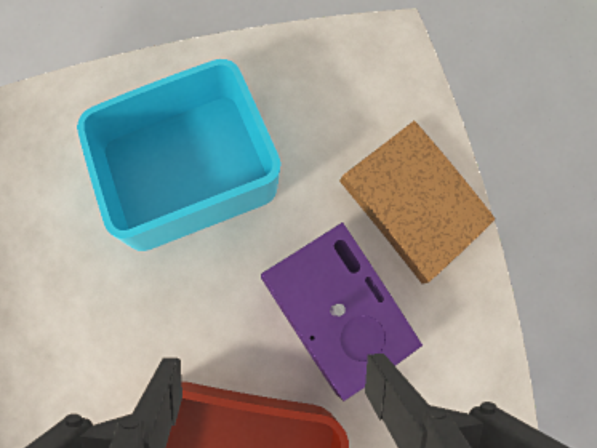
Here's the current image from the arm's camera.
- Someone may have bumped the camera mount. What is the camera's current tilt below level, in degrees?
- Approximately 77°.
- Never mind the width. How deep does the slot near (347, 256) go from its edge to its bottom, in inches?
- Approximately 1.0 in.
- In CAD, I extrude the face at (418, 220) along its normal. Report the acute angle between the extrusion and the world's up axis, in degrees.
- Approximately 0°.
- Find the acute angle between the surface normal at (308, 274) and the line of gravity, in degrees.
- Approximately 0°.
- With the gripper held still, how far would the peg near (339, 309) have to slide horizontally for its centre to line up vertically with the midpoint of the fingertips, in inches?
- Approximately 3.0 in.
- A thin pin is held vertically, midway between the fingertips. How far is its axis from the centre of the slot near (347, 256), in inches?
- Approximately 4.6 in.
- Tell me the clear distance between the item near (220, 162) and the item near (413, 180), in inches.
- Approximately 2.7 in.
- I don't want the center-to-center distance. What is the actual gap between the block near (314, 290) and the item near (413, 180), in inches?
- Approximately 1.6 in.
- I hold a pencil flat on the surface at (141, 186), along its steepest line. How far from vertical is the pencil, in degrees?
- Approximately 90°.
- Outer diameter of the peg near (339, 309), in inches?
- Approximately 0.4 in.
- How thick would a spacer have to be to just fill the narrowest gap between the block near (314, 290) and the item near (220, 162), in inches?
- Approximately 2.5 in.
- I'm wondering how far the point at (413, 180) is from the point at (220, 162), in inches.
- Approximately 8.5 in.
